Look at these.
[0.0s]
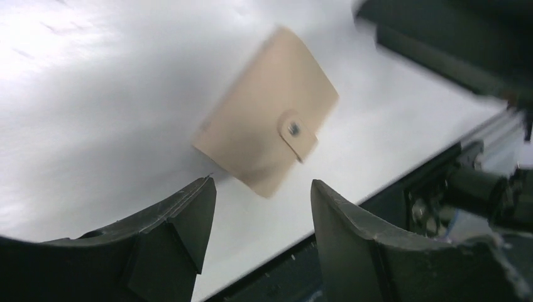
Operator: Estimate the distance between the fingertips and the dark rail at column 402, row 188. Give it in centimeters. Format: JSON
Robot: {"answer_cm": 24.9}
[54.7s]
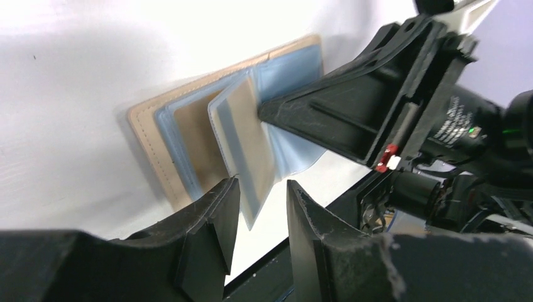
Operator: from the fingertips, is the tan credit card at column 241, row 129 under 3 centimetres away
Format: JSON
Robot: {"answer": false}
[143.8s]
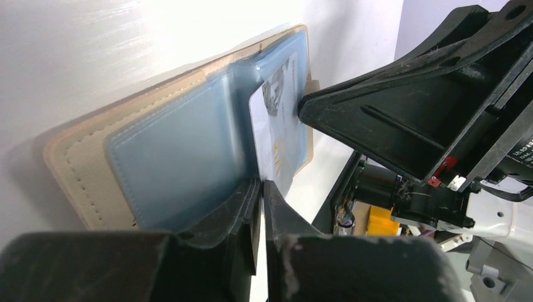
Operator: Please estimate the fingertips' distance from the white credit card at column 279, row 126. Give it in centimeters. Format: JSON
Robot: {"answer_cm": 3.4}
